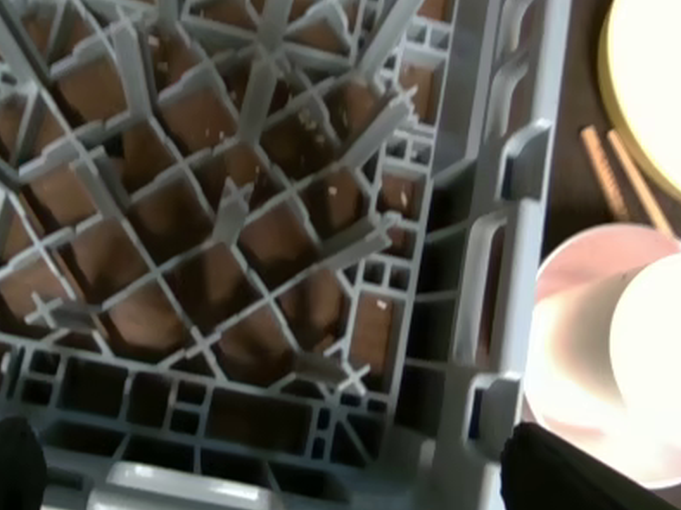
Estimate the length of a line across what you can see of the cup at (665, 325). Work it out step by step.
Physical span ≈ 7.3 cm
Endpoints: (644, 433), (680, 254)
Span in the image = √((680 - 644)² + (433 - 254)²) = 183 px
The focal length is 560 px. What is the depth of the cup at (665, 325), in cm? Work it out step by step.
Depth = focal length · physical span / span in the image = 560 · 7.3 / 183 = 22.3 cm
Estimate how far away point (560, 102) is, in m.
0.33
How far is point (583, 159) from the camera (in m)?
0.32
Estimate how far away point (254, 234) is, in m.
0.29
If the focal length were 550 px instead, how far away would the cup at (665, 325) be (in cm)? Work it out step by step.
Depth = focal length · physical span / span in the image = 550 · 7.3 / 183 = 21.9 cm
